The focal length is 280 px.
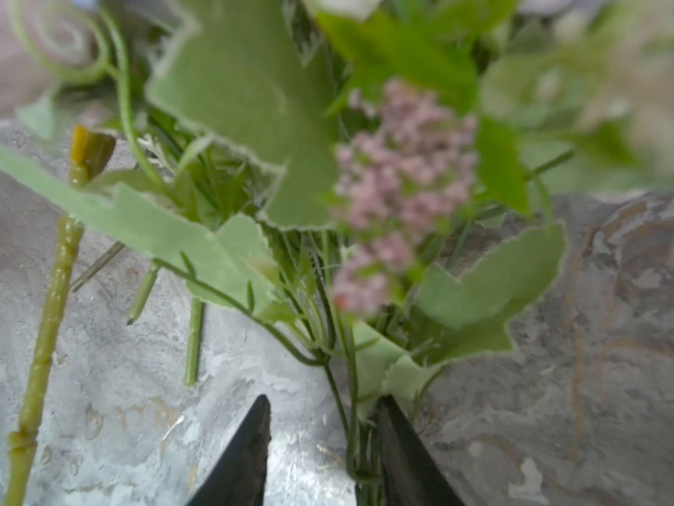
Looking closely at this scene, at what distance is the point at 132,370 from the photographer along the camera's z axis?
14.3cm

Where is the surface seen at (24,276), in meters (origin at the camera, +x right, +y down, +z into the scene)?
(-0.200, 0.014, 0.168)

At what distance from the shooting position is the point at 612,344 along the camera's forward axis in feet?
0.355

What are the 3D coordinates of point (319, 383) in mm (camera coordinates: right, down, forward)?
(-8, 54, 125)

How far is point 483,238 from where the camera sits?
0.399 ft

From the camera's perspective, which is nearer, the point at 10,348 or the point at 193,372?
the point at 193,372

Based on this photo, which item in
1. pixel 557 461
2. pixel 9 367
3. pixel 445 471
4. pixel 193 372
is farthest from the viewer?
pixel 9 367

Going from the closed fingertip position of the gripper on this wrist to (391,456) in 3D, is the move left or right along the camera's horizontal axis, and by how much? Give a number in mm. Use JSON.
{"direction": "right", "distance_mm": 22}

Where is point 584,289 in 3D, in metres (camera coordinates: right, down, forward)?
(0.093, 0.013, 0.113)

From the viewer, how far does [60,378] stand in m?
0.151

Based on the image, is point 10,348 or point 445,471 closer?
point 445,471

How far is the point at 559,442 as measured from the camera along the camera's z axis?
107 millimetres

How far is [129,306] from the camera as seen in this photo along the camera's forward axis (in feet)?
0.489

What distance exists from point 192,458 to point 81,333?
3.71 inches

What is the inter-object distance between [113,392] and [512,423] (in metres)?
0.186

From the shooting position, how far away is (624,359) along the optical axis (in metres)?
0.107

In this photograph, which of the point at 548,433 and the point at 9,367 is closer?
the point at 548,433

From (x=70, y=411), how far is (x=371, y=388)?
170 mm

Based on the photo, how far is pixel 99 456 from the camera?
13.9 cm

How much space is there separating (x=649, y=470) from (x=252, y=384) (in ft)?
0.479

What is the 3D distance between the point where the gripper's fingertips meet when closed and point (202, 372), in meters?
0.072

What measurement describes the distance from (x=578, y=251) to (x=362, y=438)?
10.6cm

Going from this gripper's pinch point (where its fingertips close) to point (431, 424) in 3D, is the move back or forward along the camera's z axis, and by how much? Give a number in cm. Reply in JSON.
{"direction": "forward", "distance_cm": 1.9}

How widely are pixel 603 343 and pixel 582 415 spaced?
0.083 ft

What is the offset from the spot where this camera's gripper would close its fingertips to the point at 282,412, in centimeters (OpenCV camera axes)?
(-1.8, 1.7, 3.1)

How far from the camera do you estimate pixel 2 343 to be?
0.163 m

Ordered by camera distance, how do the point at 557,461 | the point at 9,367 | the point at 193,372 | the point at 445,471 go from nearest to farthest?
the point at 445,471 < the point at 557,461 < the point at 193,372 < the point at 9,367
